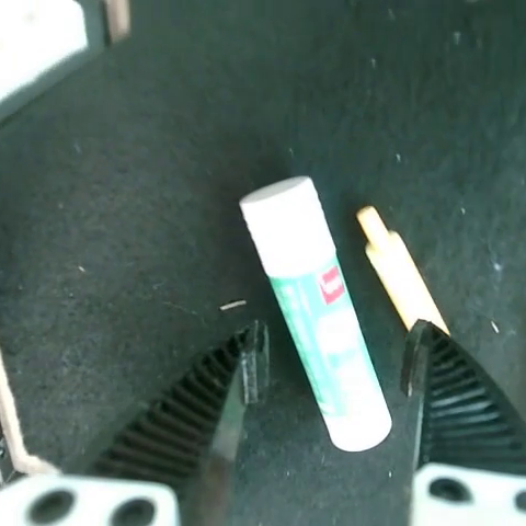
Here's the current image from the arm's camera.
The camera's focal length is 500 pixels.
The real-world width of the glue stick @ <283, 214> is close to 1.9cm.
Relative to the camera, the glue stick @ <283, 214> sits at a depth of 13.1cm.
